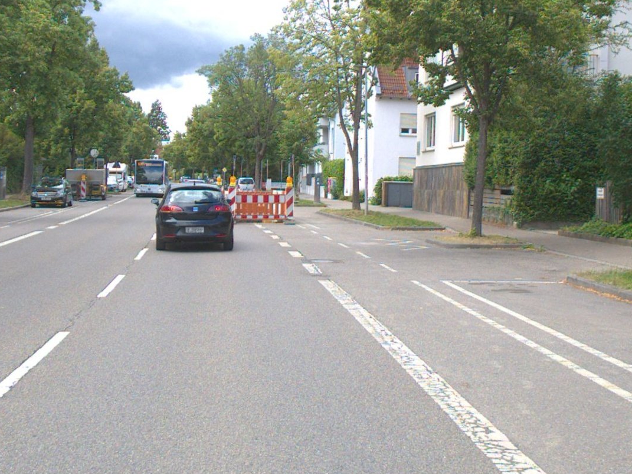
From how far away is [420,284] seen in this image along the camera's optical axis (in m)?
14.9

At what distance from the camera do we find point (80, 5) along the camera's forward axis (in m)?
58.4

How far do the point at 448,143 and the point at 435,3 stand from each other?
19.0 metres

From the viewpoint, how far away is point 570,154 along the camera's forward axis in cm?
3105

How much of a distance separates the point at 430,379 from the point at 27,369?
326 centimetres

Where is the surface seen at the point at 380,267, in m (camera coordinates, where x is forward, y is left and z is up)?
(17.54, -1.17, -0.53)

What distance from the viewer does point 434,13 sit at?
21717 millimetres

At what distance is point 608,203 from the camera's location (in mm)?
26915

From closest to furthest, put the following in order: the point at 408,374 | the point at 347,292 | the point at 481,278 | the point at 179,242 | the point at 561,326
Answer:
the point at 408,374, the point at 561,326, the point at 347,292, the point at 481,278, the point at 179,242

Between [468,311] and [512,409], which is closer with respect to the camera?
[512,409]

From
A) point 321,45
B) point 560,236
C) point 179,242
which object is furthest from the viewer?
point 321,45

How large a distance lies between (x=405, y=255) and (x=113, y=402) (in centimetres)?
1411

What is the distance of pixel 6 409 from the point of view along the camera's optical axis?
635 centimetres

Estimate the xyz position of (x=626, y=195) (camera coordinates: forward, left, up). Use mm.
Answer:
(24115, -7745, 989)

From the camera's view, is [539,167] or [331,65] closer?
[539,167]

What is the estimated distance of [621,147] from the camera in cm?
2346

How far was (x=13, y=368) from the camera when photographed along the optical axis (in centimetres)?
782

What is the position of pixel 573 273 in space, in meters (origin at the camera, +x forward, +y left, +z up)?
(15.82, -4.21, -0.56)

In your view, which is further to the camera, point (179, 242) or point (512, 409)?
point (179, 242)

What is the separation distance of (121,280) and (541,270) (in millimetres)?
7652

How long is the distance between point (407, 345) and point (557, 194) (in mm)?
22906

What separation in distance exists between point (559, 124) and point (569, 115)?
545 cm

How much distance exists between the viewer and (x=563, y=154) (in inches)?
1222
